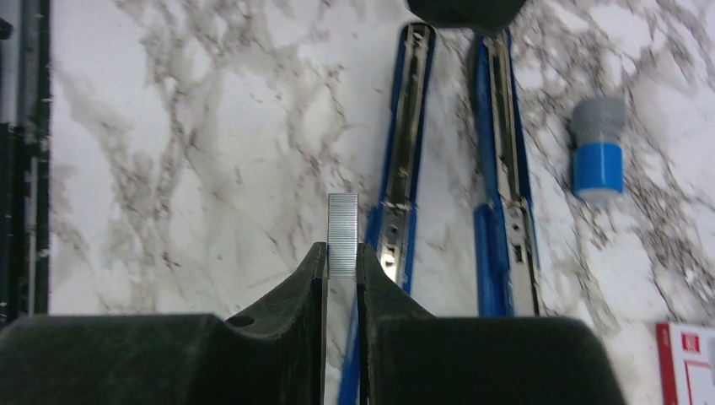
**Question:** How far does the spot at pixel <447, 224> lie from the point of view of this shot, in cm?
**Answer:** 24.3 centimeters

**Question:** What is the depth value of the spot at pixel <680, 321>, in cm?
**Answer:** 22.3 centimeters

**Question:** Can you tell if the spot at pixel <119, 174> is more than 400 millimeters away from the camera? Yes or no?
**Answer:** no

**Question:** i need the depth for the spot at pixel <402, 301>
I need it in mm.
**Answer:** 86 millimeters

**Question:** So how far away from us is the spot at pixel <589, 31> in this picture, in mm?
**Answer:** 295 millimeters

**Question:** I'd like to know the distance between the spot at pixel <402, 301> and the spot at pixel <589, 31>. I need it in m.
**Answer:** 0.319 meters

